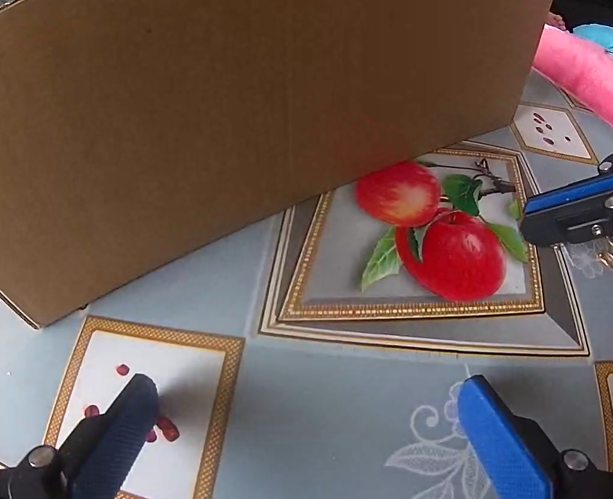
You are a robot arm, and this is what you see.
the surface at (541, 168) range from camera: 19.0 cm.
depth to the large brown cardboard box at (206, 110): 10.5 cm.
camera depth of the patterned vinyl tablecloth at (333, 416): 10.6 cm.
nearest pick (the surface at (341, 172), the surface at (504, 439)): The surface at (504, 439).
